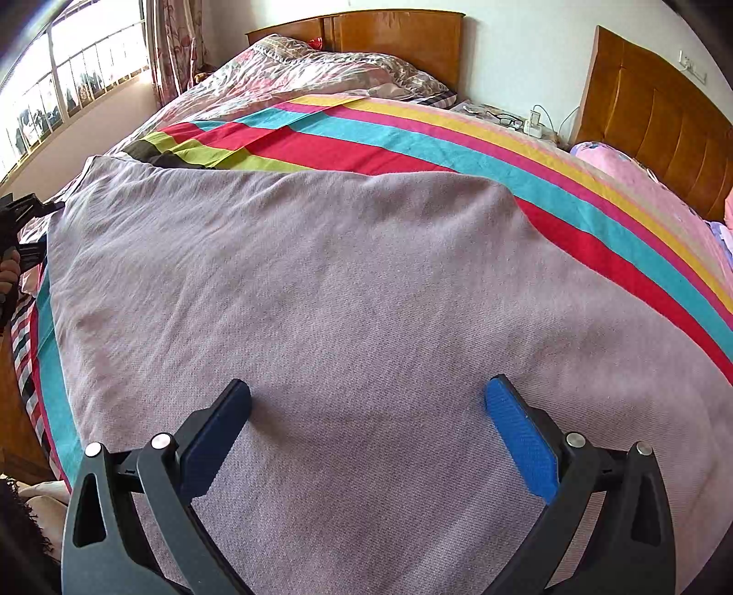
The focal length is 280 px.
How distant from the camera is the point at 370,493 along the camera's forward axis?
9.2 centimetres

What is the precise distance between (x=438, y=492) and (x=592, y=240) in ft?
0.73

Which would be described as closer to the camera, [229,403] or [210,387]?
[229,403]

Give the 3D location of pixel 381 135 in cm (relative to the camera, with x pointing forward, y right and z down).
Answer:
(27.2, 1.4, -18.4)

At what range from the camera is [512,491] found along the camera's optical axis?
0.271 feet

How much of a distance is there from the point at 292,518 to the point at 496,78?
159.5 cm

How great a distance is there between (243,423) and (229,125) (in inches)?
17.22

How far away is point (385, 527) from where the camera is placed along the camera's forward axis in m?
0.08

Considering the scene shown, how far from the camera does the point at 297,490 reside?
0.09 metres

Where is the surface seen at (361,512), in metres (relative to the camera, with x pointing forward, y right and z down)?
(0.088, -0.003, 0.081)

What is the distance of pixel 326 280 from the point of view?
0.14 metres

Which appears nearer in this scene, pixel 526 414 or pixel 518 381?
pixel 526 414

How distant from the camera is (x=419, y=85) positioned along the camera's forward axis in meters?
0.98

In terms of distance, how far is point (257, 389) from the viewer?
0.11m

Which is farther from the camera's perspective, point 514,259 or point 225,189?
point 225,189

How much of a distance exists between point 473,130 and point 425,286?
0.922ft

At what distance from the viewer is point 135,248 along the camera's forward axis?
167 millimetres

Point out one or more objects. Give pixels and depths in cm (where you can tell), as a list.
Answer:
- striped blanket (413, 142): 26.2 cm
- nightstand (505, 117): 94.3 cm
- floral quilt (292, 73): 103.8 cm
- window (69, 92)
